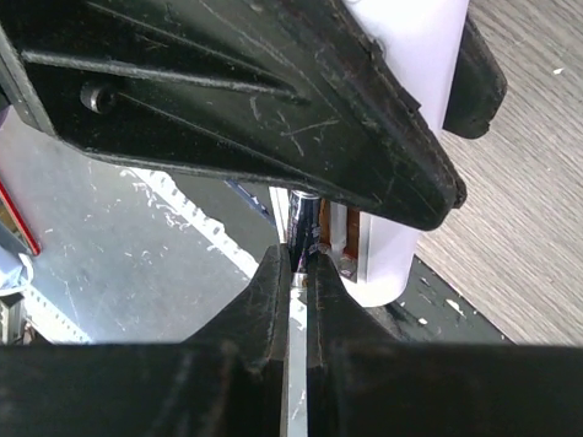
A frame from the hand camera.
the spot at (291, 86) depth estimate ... 7.8 centimetres
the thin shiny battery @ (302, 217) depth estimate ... 12.6 centimetres
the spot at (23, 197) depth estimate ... 49.6 centimetres
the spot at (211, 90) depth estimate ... 8.7 centimetres
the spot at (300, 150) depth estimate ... 9.0 centimetres
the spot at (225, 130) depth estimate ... 9.6 centimetres
